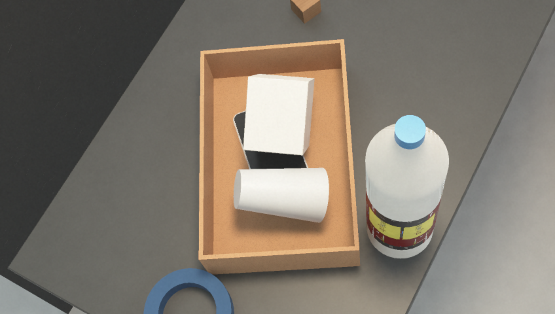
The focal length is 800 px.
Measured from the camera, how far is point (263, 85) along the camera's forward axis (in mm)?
1009

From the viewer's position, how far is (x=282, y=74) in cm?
116.5

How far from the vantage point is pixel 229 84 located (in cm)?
116.8

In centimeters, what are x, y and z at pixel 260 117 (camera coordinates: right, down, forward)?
(-2.1, -5.0, 101.5)

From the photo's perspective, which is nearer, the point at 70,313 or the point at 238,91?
the point at 238,91

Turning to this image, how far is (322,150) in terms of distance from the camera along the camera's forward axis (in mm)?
1112

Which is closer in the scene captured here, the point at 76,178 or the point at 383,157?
the point at 383,157

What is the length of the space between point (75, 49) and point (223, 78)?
0.496 m

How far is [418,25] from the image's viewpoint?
3.856 feet

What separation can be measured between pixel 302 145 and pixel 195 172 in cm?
18.8

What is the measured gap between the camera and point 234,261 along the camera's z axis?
100.9 cm

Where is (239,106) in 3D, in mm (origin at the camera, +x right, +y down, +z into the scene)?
(-55, -72, 1152)

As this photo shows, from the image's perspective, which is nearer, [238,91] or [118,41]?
[238,91]

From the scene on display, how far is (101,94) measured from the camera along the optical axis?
67.23 inches

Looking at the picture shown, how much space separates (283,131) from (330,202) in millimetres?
132

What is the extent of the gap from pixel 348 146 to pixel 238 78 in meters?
0.228

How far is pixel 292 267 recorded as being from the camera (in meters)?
1.041

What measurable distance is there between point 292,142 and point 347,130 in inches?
3.06

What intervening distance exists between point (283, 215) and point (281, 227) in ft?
0.188

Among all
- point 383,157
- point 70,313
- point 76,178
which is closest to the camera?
point 383,157

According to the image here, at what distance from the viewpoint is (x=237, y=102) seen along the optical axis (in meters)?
1.155

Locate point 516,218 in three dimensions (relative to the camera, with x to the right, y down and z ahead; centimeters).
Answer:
(59.3, 15.2, 198.2)

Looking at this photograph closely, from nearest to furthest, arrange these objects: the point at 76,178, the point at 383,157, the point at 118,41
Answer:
the point at 383,157 < the point at 76,178 < the point at 118,41
